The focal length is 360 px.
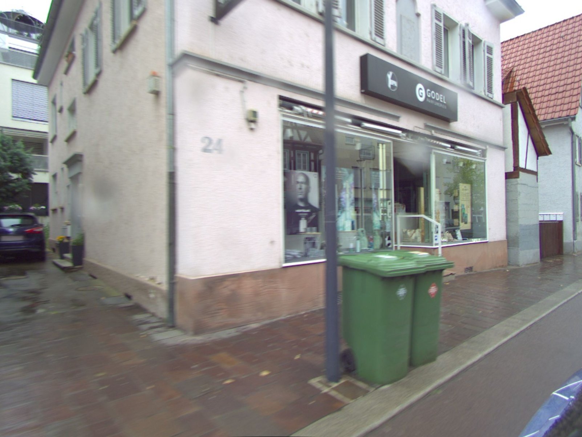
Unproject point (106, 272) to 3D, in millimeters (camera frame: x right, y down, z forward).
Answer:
(-3879, 1089, 7419)

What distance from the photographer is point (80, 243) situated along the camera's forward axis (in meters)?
9.34

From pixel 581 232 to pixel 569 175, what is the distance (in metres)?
2.55

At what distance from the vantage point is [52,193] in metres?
14.1

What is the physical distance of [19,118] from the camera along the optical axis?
20.8m

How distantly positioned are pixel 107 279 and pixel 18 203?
1874cm

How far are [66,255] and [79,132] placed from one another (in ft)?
11.4

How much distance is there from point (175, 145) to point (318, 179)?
2.91 meters

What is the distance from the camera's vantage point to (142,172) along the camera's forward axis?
5.83m

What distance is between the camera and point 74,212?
10.6 m

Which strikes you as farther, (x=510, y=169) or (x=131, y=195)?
(x=510, y=169)

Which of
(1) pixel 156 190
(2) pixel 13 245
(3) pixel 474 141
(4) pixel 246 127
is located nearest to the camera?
(4) pixel 246 127

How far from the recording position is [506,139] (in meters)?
11.6

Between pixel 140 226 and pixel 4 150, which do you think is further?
pixel 4 150

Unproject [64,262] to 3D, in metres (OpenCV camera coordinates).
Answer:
(-6.36, 1.19, 9.88)

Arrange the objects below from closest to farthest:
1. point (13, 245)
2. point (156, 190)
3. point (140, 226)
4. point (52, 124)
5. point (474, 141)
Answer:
point (156, 190)
point (140, 226)
point (474, 141)
point (13, 245)
point (52, 124)

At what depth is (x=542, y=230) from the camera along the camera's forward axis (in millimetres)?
12700

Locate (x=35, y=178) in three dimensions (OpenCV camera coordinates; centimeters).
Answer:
(-1553, -231, 2121)

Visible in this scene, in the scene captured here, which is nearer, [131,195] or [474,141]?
[131,195]

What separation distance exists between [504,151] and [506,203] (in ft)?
4.84

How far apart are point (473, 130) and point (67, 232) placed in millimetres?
11998

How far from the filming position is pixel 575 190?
16.0 meters

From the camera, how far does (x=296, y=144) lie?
899 cm
